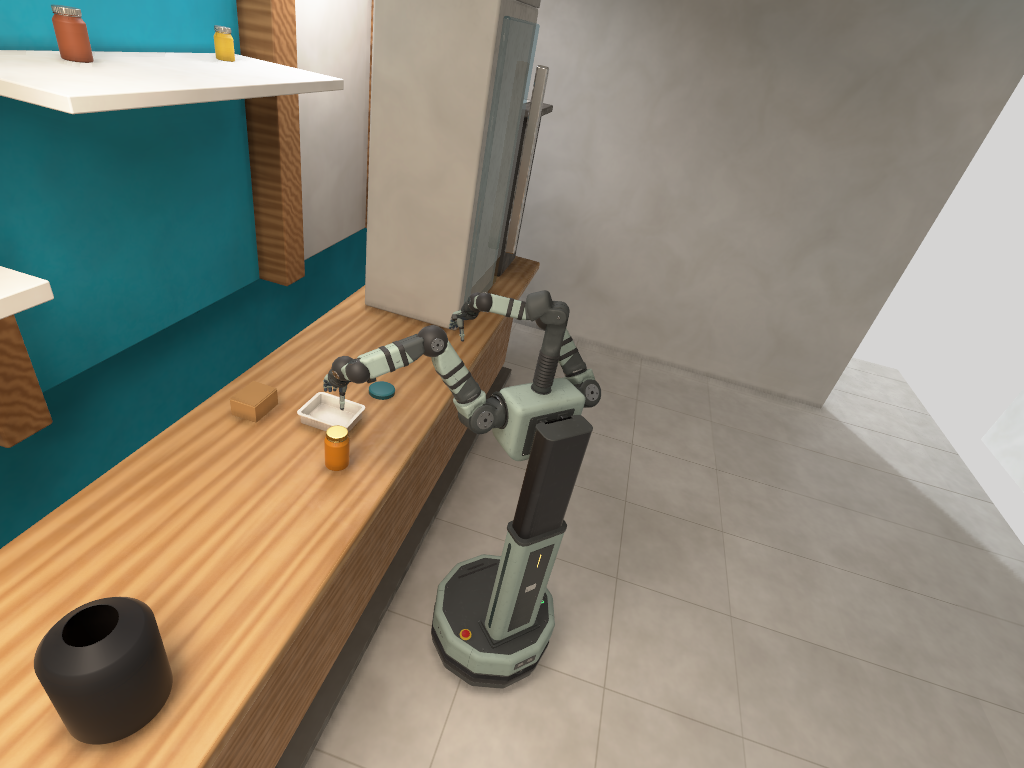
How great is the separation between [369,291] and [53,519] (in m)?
1.62

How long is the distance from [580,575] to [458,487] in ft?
2.82

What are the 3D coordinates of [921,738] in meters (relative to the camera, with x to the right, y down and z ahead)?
(1.826, 1.581, 2.420)

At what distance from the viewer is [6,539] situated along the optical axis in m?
2.14

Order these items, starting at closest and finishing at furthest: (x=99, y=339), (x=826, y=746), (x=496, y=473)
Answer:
(x=99, y=339) → (x=826, y=746) → (x=496, y=473)

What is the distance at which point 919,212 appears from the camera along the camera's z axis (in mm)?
3853

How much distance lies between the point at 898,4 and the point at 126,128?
13.953ft

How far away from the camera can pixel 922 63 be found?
3.45 m

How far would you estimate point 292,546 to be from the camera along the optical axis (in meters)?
1.55

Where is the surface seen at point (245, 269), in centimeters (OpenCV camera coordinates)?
(-135.7, -58.3, 276.4)

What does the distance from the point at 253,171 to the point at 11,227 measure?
1.12 meters

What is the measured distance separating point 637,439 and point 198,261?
2901mm

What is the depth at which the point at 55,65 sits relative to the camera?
4.795 feet

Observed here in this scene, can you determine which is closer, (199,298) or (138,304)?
(138,304)

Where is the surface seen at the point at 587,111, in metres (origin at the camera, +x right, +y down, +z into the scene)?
(0.566, -2.042, 4.065)

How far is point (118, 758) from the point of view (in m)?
1.08

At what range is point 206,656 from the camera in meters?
1.27

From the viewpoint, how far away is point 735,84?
375.2 centimetres

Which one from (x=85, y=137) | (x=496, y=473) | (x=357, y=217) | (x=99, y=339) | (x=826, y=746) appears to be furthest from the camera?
(x=357, y=217)

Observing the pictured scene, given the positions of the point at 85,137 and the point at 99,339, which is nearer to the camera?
the point at 85,137

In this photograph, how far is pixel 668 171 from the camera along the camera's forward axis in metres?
4.13

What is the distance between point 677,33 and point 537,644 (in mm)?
3887

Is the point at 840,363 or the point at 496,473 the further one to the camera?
the point at 840,363
